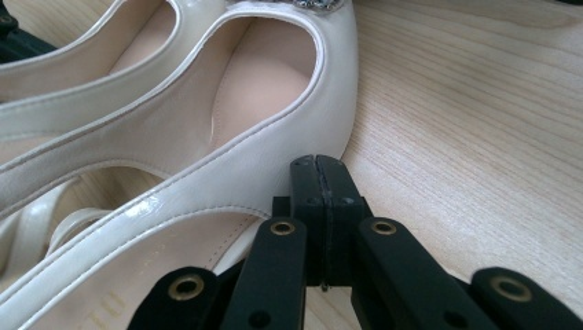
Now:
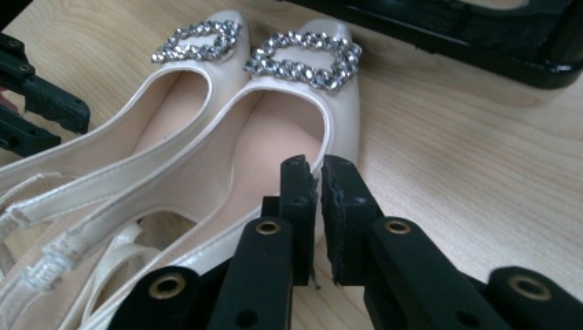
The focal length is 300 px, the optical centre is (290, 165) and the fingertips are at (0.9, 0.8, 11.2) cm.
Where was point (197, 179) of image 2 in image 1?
[171, 128]
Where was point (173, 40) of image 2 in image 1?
out of view
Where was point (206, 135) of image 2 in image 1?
[175, 79]
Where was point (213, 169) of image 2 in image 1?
[189, 120]
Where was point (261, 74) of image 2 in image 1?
[237, 1]
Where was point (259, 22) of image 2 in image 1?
out of view
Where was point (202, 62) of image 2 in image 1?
out of view
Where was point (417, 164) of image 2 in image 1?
[422, 103]
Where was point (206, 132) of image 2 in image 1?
[175, 75]
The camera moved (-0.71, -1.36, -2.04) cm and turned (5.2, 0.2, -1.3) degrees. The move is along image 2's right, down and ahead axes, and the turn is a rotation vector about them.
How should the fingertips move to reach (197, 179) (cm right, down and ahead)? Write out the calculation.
Same point in image 1: (171, 128)
Lens distortion: small
Without the rotation = (171, 128) rotated by (-5.2, -0.2, 1.3) degrees = (171, 153)
Shift in x = 171 - 197 = -26 px
Pixels from centre = 171 - 290 = -119 px
Depth = (focal length · move right - pixels from centre · move ahead) / shift = (300 · (-0.71) - (-119) · (-2.04)) / (-26) = (-213 - 242.76) / (-26) = -455.76 / (-26) = 17.5 cm
Right of the camera = (x - centre x) · depth / focal length = (197 - 290) · 17.5 / 300 = -5.4 cm
Down from the camera = (y - centre y) · depth / focal length = (179 - 165) · 17.5 / 300 = 0.8 cm
Offset = (right, down, depth) - fingertips = (-5.4, 0.8, 17.5) - (0.9, 0.8, 11.2) = (-6.3, 0.0, 6.3) cm
Would closing now pinch that exact spot? no
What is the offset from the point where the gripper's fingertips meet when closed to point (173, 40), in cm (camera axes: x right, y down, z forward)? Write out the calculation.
Same point in image 1: out of view, so can't triangulate
Estimated depth ≈ 18.9 cm
Right of the camera = (x - centre x) · depth / focal length = (173 - 290) · 18.9 / 300 = -7.4 cm
Down from the camera = (y - centre y) · depth / focal length = (40 - 165) · 18.9 / 300 = -7.9 cm
Offset = (right, down, depth) - fingertips = (-7.4, -7.9, 18.9) - (0.9, 0.8, 11.2) = (-8.3, -8.7, 7.7) cm
Would closing now pinch that exact spot? no
